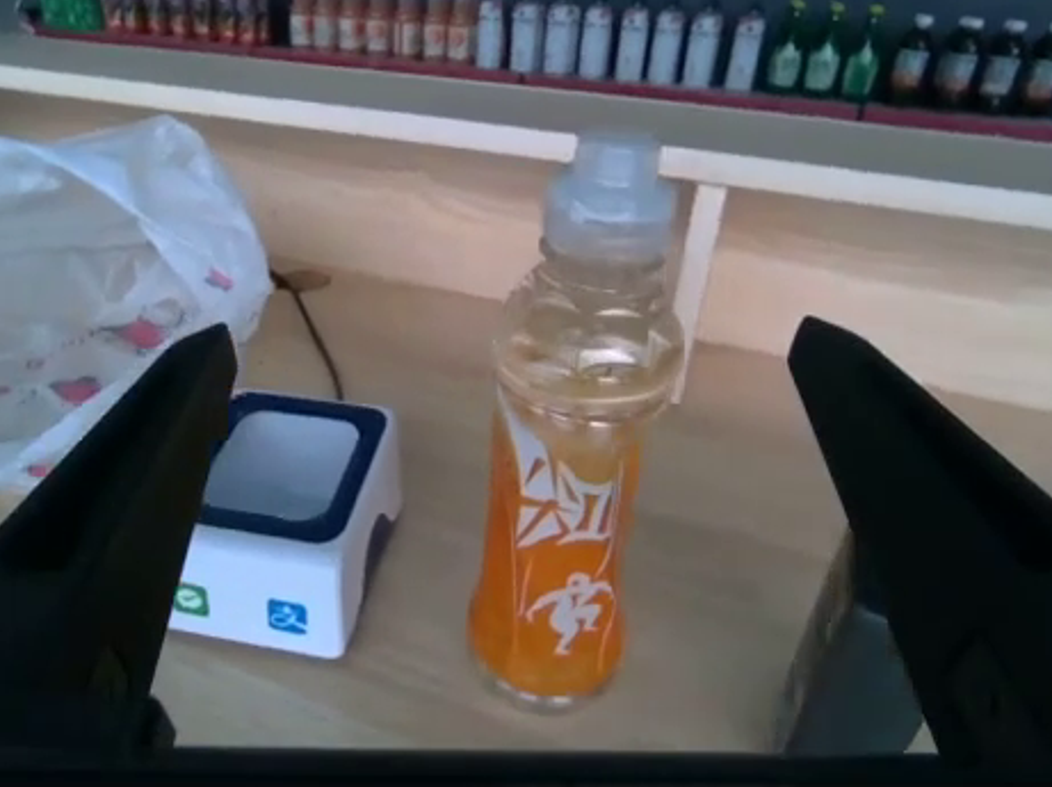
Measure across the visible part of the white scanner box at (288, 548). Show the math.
Real size: about 12.2 cm
Edges: (262, 644), (330, 402)
Size in pixels = sqrt((330 - 262)^2 + (644 - 402)^2) = 251 px
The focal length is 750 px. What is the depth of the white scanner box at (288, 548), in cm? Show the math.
Distance = focal length * real size / size in pixels = 750 * 12.2 / 251 = 36.5 cm
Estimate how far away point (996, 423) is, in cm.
50.9
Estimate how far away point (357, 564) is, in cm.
33.6
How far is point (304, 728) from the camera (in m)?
0.311
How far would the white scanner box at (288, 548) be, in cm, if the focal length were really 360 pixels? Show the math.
Distance = focal length * real size / size in pixels = 360 * 12.2 / 251 = 17.5 cm
